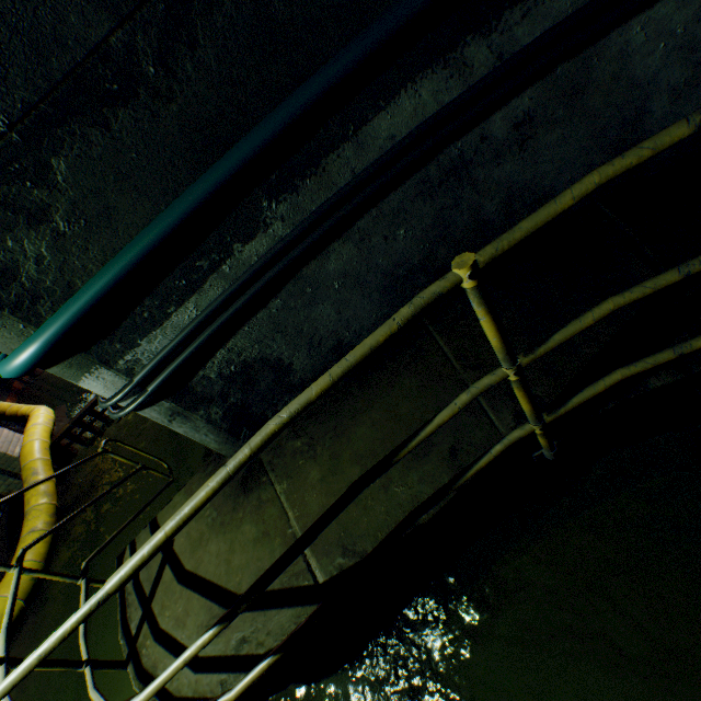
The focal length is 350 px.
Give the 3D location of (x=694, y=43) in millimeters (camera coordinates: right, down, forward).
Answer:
(1827, -1630, 1859)

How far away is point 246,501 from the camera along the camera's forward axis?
265cm

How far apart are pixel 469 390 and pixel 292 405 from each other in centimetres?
68

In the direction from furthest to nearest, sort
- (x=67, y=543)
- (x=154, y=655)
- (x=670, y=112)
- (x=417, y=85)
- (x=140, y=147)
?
(x=67, y=543), (x=154, y=655), (x=670, y=112), (x=417, y=85), (x=140, y=147)

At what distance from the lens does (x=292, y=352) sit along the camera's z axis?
2596 millimetres

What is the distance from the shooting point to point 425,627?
231cm

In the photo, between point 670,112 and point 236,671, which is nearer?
point 236,671

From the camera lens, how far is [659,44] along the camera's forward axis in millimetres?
1868

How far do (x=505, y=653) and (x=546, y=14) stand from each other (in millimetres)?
3552

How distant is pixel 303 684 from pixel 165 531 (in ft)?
7.24

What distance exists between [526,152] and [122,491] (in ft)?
22.8

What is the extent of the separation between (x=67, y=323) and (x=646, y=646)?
11.2 ft

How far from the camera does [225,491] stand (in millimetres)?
2844

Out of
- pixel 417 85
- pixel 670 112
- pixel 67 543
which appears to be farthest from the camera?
pixel 67 543

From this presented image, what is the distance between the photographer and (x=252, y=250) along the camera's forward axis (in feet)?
6.95

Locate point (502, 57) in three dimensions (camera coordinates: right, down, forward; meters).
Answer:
(0.81, -1.57, 1.88)

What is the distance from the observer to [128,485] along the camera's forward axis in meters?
5.70

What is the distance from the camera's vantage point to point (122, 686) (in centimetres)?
349

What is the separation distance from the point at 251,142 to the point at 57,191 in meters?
0.90

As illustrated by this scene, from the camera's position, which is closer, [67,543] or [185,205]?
[185,205]

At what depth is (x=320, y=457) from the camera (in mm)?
2504

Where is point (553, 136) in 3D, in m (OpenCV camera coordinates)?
(1.27, -1.34, 2.19)
